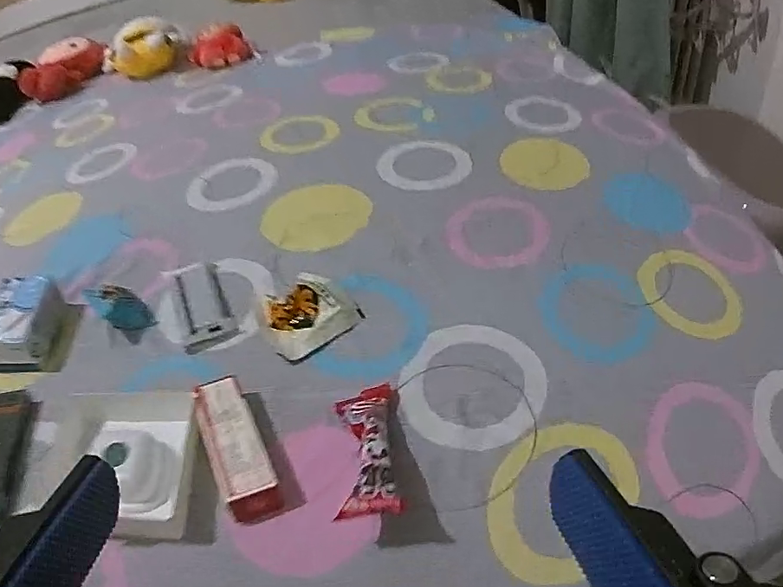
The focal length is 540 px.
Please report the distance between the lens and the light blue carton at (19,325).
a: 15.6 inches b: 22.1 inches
a: 15.6 inches
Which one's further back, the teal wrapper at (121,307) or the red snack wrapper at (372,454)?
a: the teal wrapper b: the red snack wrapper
a: the teal wrapper
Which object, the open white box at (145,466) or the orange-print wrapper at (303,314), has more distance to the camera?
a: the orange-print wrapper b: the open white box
a: the orange-print wrapper
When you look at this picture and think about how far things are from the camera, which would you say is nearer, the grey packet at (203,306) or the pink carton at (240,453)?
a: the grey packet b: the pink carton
b: the pink carton
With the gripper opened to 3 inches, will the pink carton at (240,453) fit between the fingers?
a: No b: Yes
b: Yes
